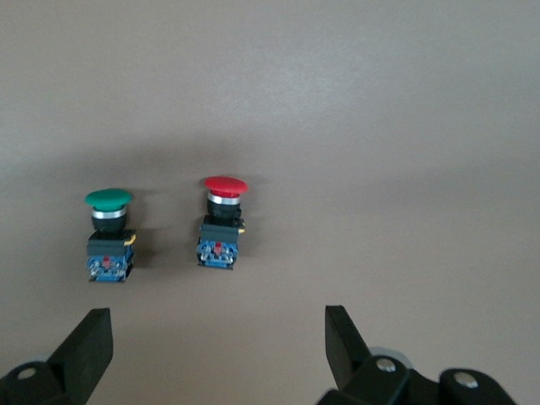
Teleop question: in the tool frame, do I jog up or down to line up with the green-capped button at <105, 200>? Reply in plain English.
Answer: For pointing at the green-capped button at <105, 200>, the required vertical shift in the gripper's frame is up.
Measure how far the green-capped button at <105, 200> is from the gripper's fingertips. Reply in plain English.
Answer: The gap between the jaw tips and the green-capped button at <105, 200> is about 7.3 inches.
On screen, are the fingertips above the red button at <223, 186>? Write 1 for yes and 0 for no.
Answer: 0.
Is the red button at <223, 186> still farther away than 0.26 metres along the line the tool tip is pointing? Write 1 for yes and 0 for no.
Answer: 0
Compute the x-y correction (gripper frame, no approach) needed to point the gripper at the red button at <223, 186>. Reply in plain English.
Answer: To line the gripper up with the red button at <223, 186> in its own frame, it should move 0.2 inches to the left and 1.5 inches up.
